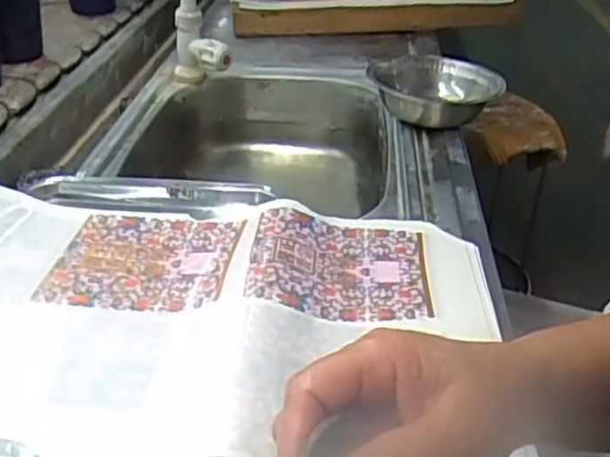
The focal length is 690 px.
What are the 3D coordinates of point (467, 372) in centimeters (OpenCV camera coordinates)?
(6.5, 5.7, 27.4)

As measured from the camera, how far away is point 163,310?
523 mm

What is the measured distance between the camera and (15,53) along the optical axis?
0.949 metres

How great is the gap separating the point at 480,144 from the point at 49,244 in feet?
3.153

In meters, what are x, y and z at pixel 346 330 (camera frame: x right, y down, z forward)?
(0.030, 0.074, 0.503)

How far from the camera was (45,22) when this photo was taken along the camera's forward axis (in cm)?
114.6

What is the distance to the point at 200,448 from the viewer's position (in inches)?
15.49

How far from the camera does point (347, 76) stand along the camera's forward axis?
1.009 meters

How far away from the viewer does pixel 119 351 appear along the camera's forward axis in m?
0.478

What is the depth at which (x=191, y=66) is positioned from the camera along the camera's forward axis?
3.299 ft

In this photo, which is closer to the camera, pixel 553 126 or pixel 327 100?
pixel 327 100

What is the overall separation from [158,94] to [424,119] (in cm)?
37.1

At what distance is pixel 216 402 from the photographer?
0.419 m

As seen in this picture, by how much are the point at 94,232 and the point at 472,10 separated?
0.874 metres

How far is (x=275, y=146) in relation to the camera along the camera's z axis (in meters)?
0.973

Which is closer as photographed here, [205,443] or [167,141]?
[205,443]

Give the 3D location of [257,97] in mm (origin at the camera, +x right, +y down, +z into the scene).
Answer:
(-70, -194, 1023)

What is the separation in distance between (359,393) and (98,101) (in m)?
0.825

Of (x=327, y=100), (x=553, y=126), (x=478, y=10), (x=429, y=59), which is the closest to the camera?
(x=429, y=59)

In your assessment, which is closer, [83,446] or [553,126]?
[83,446]

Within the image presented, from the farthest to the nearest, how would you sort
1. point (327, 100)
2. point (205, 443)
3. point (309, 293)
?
1. point (327, 100)
2. point (309, 293)
3. point (205, 443)

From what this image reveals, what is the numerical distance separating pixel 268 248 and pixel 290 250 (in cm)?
1.7

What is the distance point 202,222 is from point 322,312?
0.557 ft
